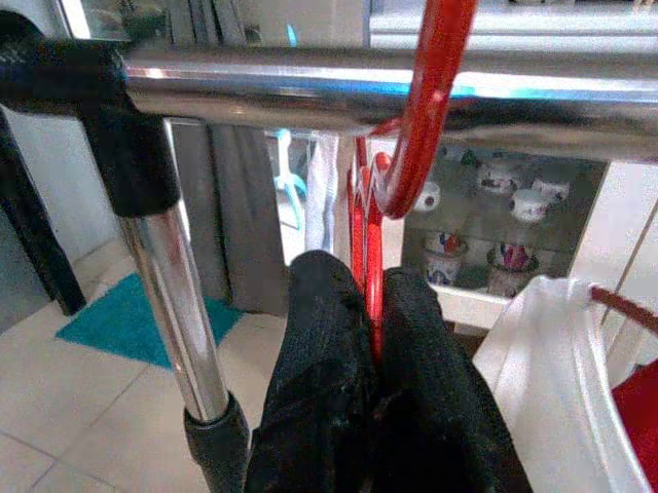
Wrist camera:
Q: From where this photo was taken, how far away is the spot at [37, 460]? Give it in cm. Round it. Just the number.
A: 93
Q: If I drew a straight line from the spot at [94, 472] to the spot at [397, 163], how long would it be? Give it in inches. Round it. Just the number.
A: 44
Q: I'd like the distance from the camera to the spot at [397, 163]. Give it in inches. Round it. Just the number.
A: 3
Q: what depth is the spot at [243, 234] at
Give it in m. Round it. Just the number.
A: 1.09
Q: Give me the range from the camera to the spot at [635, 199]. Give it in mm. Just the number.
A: 502
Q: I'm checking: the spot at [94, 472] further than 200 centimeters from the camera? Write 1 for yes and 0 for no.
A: 0
